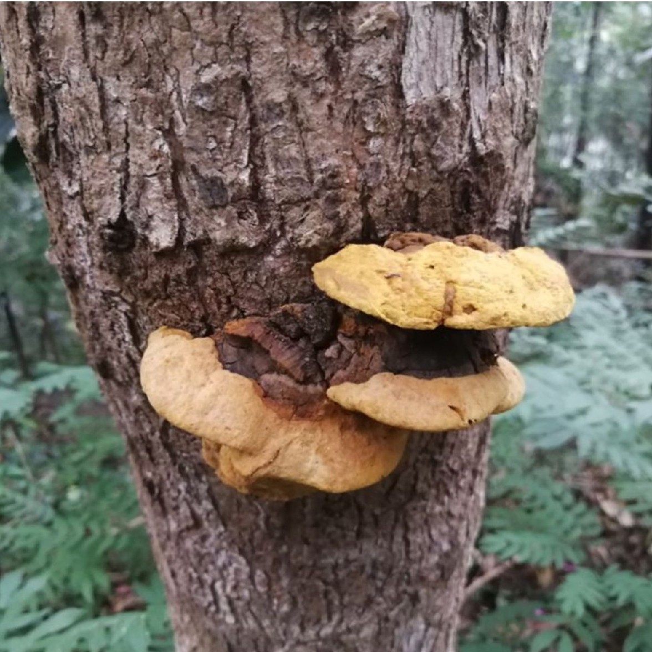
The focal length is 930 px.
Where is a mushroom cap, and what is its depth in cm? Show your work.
Position in the image: (261, 422)
Opposite edges: (140, 370), (385, 475)
Size in pixels = √((385 - 140)² + (475 - 370)²) = 267 px
True size ≈ 13.0 cm
Depth = focal length · true size / size in pixels = 930 · 13.0 / 267 = 45.3 cm
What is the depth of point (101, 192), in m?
0.466
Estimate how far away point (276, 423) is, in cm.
45.3
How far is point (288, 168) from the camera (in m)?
0.449
